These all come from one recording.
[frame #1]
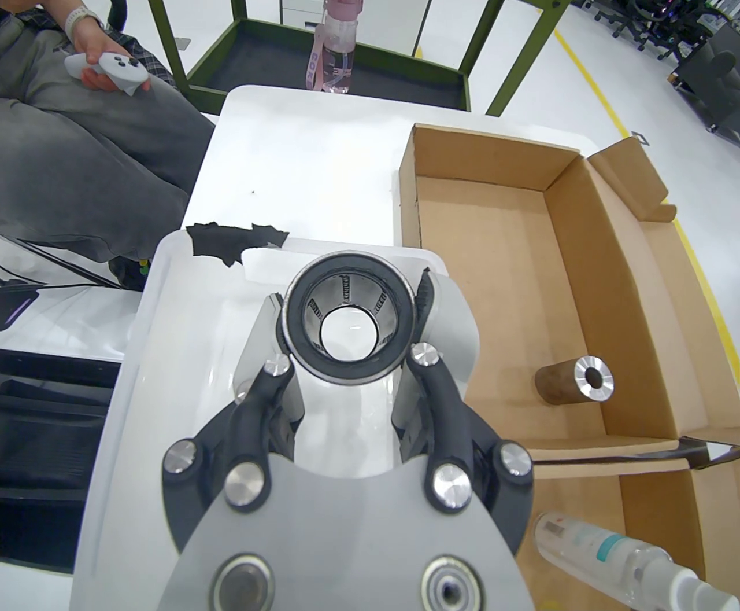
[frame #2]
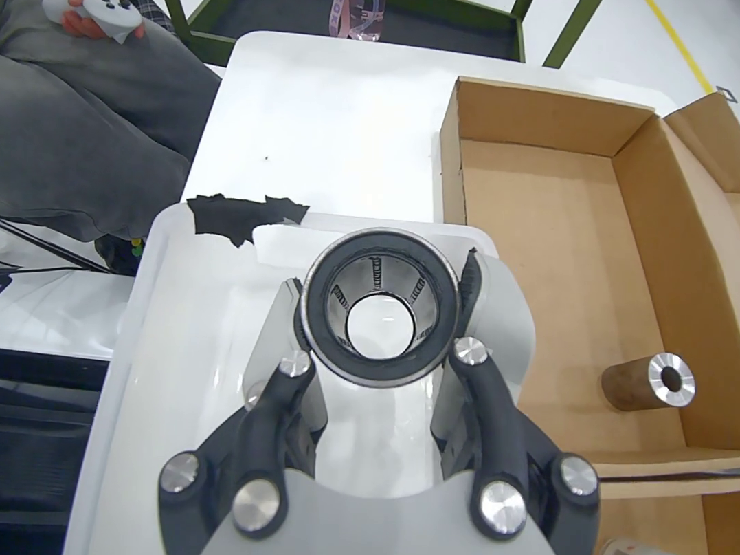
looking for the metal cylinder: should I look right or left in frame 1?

right

